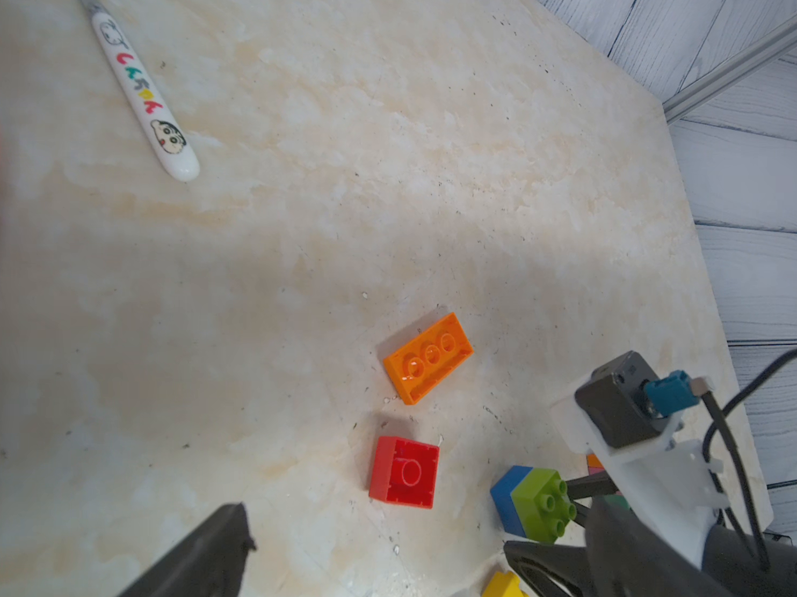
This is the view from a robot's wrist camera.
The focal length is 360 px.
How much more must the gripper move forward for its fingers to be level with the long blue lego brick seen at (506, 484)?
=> Approximately 110 millimeters.
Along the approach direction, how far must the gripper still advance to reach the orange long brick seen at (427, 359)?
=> Approximately 131 millimeters.
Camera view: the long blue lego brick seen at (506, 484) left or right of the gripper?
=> Right.
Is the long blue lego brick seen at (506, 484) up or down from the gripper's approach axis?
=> Down.
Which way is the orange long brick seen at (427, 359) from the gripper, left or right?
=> Right.
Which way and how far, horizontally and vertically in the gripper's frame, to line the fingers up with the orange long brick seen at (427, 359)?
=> 12 millimeters right and 43 millimeters down.
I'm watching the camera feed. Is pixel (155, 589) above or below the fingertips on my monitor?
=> Below.
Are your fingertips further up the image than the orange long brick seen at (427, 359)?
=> No.
